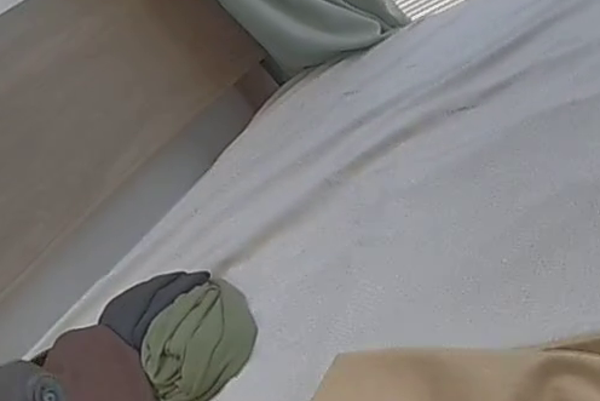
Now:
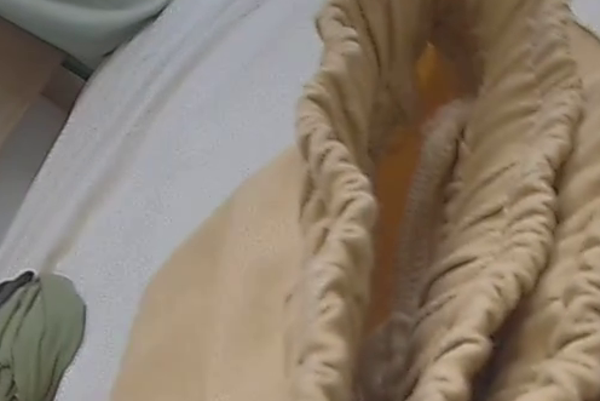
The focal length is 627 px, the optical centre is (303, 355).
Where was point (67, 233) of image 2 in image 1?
[246, 246]
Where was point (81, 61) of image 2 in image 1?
[279, 65]
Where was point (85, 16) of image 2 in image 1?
[297, 29]
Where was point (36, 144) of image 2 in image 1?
[218, 132]
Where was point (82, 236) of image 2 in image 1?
[260, 255]
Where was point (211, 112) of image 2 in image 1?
[413, 200]
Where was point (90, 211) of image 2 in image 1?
[272, 235]
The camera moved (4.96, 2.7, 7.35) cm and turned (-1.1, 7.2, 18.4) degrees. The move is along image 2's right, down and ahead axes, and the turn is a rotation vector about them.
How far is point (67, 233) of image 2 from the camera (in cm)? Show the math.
Match in image 1: (246, 246)
Lens distortion: too large to triangulate
Depth by eye ≈ 58.1 cm
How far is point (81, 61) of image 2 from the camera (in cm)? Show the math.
Match in image 1: (279, 65)
Lens distortion: too large to triangulate
Depth by eye ≈ 122.8 cm
